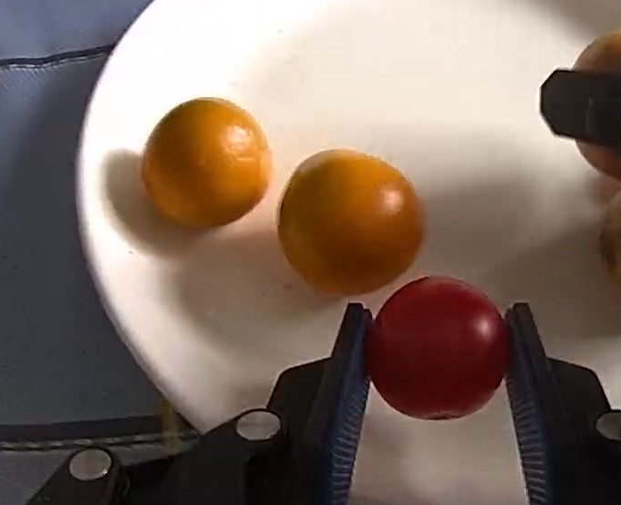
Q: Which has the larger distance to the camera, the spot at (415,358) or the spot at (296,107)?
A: The spot at (296,107).
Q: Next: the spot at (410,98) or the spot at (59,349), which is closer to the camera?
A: The spot at (59,349).
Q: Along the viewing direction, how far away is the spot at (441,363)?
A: ~107mm.
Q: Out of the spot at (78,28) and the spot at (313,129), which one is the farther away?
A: The spot at (78,28).
